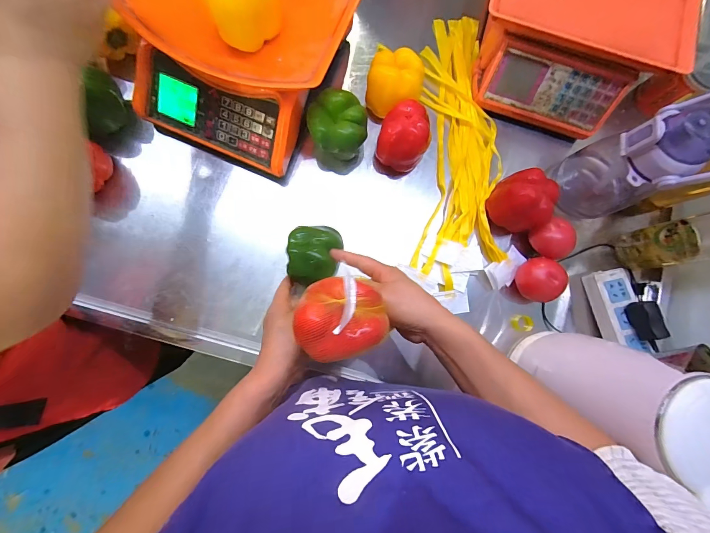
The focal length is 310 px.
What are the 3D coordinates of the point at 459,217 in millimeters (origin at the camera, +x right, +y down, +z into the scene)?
(172, -80, 513)

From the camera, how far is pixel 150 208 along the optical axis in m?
0.479

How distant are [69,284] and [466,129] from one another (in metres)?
0.585

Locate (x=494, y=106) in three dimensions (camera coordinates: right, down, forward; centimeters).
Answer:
(23.6, -27.2, 53.1)

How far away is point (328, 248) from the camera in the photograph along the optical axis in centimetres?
41.3

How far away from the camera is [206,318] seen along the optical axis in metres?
0.470

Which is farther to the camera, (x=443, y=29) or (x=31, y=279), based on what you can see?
(x=443, y=29)

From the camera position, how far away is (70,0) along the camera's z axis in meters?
0.281

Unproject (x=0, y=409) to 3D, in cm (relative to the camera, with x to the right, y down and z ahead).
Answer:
(-40.0, 16.1, 35.3)

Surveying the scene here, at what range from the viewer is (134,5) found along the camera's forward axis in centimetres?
39.7

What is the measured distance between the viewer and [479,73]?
53.6cm

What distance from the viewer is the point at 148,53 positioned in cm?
42.5

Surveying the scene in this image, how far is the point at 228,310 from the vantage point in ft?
1.559

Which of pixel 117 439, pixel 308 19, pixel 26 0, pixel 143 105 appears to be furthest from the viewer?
pixel 117 439

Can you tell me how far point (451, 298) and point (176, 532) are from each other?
424mm

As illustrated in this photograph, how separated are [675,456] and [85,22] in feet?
2.225

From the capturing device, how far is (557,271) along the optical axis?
47.4 centimetres

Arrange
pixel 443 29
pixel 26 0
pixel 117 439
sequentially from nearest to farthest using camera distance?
pixel 26 0
pixel 443 29
pixel 117 439

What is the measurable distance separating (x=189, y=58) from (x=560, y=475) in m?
0.549

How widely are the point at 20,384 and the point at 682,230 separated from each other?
92.6 centimetres

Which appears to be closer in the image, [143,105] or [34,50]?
[34,50]

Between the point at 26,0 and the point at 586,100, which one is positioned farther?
the point at 586,100

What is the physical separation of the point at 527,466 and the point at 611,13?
0.626 m
